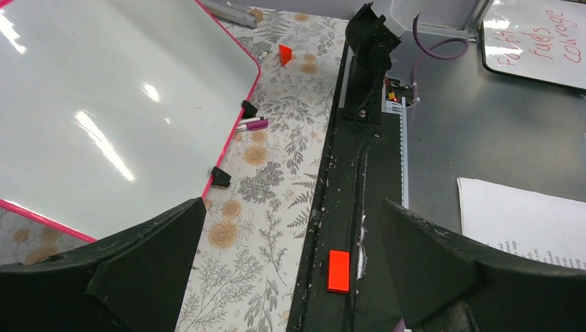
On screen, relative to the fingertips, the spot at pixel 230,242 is lower.
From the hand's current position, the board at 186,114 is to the left.
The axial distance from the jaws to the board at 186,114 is 27cm.
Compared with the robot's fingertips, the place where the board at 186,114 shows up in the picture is higher.
